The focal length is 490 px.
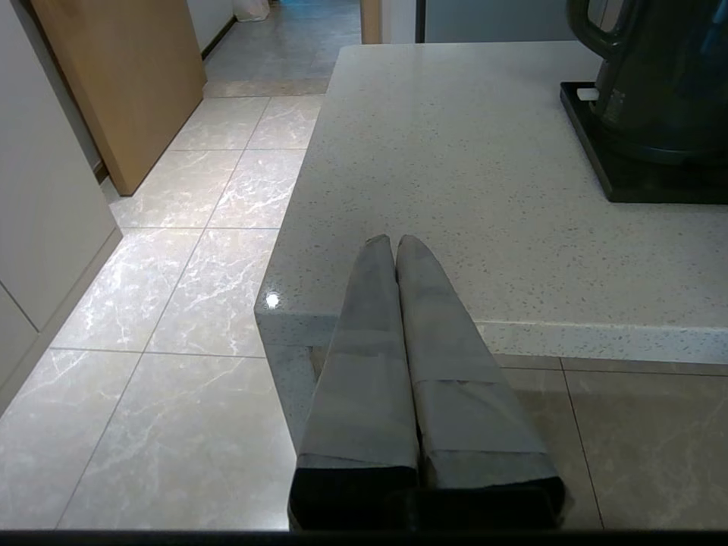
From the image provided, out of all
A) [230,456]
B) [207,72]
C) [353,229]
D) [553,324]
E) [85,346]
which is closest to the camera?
[553,324]

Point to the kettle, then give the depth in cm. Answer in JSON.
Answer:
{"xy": [681, 69], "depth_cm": 46.2}

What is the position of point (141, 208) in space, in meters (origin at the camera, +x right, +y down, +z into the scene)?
(-0.954, -0.276, 2.068)

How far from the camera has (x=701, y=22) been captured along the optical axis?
1.434 ft

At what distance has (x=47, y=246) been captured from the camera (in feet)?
4.820

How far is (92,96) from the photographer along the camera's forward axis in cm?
185.4

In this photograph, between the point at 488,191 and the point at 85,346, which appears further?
the point at 85,346

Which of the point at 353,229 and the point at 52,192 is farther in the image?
the point at 52,192

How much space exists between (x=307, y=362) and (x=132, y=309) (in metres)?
1.360

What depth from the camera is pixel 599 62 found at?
713 millimetres

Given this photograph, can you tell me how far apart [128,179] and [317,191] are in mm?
1923

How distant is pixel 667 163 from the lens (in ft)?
1.682

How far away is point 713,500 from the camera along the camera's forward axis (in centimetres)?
108.4

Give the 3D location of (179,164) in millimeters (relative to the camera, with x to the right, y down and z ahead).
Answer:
(-897, -521, 2353)

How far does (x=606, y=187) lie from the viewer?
47.9 centimetres

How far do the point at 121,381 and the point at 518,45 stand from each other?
4.226 feet

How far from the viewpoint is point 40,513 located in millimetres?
1112

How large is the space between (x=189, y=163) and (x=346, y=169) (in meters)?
2.045
